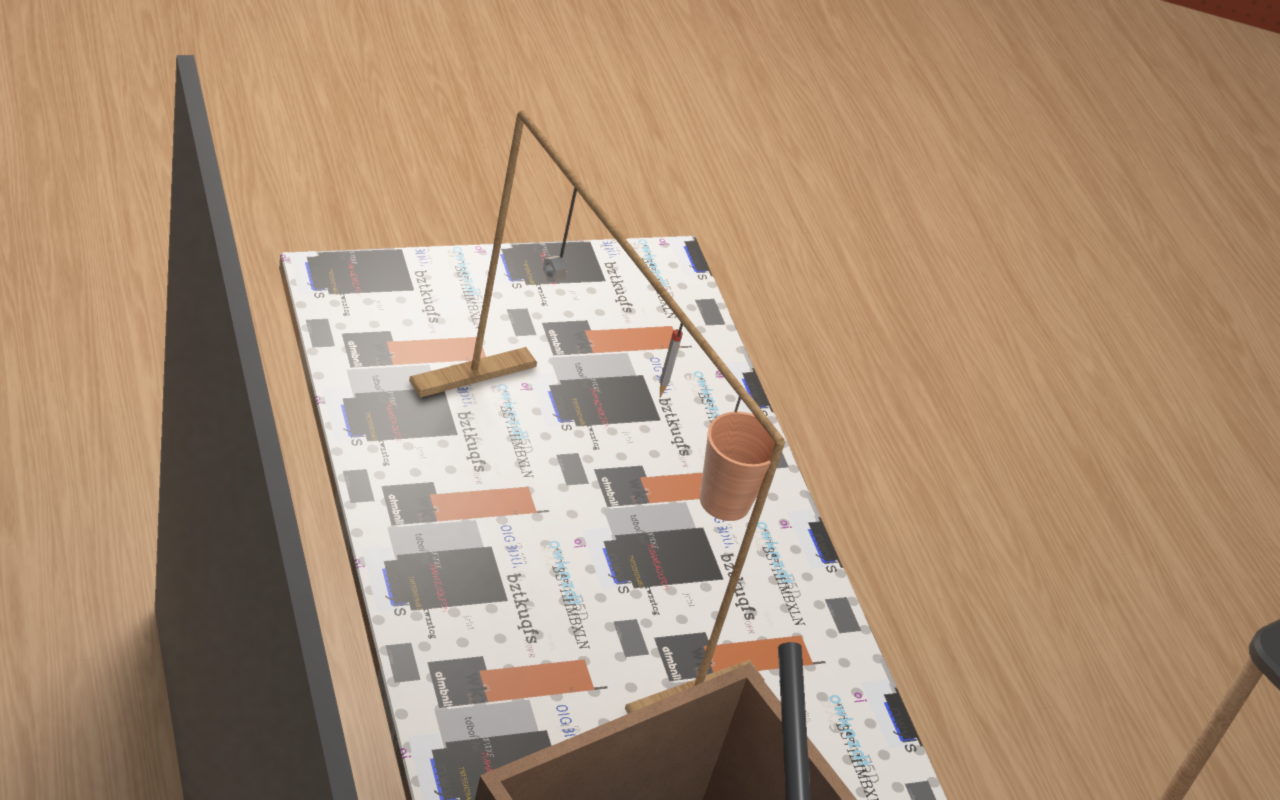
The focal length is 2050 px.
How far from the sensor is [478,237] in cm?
376.8

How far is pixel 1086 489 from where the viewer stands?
3.591m

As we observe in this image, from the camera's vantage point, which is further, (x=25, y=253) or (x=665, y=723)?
(x=25, y=253)

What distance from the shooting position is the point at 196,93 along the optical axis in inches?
90.53

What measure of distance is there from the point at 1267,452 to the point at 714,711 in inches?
82.96

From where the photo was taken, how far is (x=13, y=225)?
3.555m

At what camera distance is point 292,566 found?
1.838 metres

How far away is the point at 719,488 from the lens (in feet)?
6.463

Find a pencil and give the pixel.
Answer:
(670, 360)

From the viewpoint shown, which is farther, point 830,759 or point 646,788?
point 830,759

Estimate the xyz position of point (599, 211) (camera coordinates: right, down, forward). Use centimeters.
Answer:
(-4.2, -19.5, 211.8)

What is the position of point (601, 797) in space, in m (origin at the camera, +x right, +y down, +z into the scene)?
(-0.037, 0.378, 1.946)

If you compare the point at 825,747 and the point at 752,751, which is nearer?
the point at 752,751

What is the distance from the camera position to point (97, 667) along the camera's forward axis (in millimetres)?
2928

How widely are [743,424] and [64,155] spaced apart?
2.119 m

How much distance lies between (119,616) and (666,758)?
4.262ft

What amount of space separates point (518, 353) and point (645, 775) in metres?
0.706

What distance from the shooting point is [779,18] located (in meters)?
4.492
